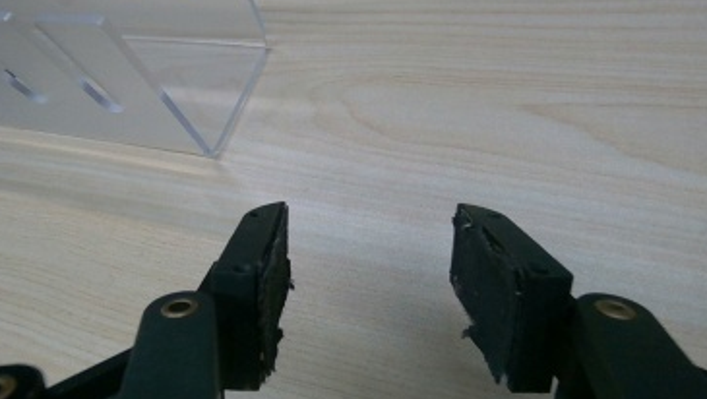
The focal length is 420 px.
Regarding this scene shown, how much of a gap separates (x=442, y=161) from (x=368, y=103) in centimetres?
4.1

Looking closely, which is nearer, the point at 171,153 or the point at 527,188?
the point at 527,188

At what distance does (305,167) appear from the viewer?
0.534 ft

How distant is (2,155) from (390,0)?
0.651ft

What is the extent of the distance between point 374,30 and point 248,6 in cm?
5.6

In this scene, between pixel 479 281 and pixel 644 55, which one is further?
pixel 644 55

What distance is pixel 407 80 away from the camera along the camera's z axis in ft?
0.578

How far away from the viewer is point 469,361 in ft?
0.399

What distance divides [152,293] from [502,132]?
140 mm

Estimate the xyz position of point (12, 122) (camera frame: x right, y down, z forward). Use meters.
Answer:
(-0.164, -0.037, 0.195)

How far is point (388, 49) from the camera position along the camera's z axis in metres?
0.187

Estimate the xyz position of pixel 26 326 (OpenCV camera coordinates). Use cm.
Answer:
(-12.0, 4.7, 14.7)

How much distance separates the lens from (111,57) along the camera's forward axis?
4.86 inches

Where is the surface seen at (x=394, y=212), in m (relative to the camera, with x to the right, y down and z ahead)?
(0.014, 0.004, 0.148)

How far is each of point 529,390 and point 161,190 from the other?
0.149 metres

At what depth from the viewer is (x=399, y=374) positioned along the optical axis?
122 mm

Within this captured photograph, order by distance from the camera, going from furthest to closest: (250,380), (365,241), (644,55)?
1. (644,55)
2. (365,241)
3. (250,380)

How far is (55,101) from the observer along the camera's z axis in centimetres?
16.0

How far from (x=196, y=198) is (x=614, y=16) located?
18.3 centimetres

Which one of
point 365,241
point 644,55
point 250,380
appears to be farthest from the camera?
point 644,55

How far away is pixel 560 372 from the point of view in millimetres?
69

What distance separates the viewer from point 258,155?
0.554 ft

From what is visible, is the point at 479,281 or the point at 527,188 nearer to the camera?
the point at 479,281
